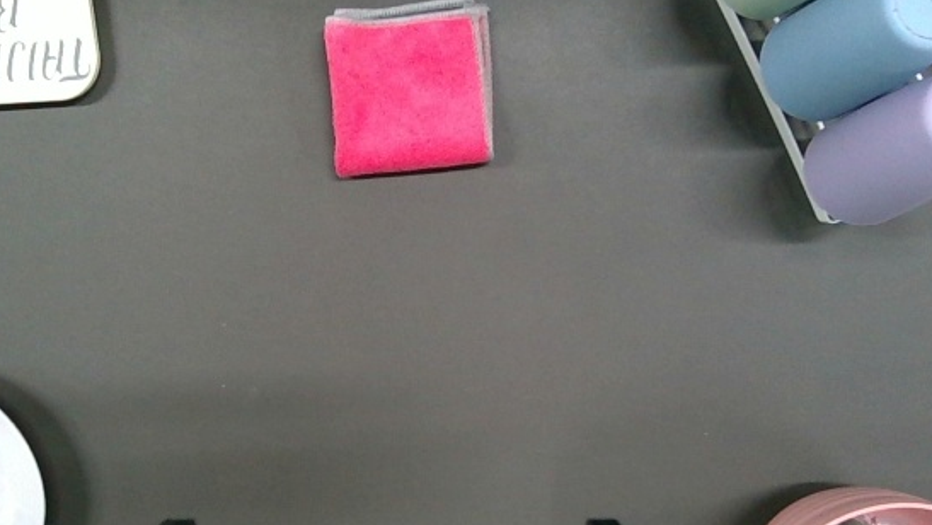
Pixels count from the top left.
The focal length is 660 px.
Is the pink cloth small enough across to fit a 25 centimetres opening?
[A] No
[B] Yes
Answer:
B
